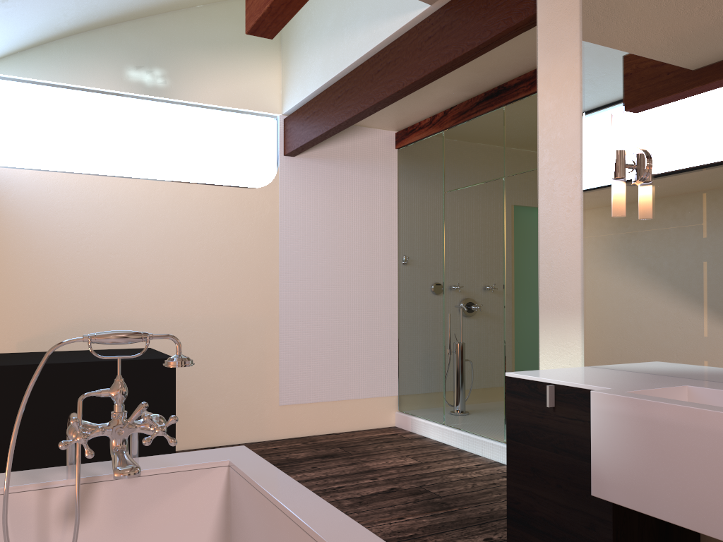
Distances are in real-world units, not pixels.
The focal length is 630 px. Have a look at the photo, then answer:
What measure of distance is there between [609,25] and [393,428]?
3758mm

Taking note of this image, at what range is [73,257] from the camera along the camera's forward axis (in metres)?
4.15

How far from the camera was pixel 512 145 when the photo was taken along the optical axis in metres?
4.08

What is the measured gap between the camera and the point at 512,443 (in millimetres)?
1986

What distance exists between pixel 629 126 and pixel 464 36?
1136 millimetres

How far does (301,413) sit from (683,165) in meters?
3.63

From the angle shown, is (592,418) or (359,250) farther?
(359,250)

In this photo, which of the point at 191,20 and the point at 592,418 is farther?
the point at 191,20

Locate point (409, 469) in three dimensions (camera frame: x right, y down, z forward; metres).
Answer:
(0.30, 1.11, 3.99)

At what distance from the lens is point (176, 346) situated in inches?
57.8

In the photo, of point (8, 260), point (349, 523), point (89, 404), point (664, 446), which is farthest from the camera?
point (8, 260)

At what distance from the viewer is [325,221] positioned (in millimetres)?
5016

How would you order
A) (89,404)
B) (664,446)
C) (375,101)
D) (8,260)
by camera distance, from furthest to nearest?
(8,260) > (375,101) > (89,404) > (664,446)

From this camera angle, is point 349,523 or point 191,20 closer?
point 349,523

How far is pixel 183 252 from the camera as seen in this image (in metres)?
4.49

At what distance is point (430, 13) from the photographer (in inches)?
126

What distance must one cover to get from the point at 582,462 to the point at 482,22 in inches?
77.4

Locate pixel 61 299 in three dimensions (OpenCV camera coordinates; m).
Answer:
(-1.97, 0.02, 4.11)

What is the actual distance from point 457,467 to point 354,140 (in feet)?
8.95

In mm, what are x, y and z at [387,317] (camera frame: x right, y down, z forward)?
(217, 179, 5270)

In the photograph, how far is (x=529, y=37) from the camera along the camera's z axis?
3.46 m

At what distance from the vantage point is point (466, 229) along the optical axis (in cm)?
449

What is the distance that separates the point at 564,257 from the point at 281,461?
2.62m
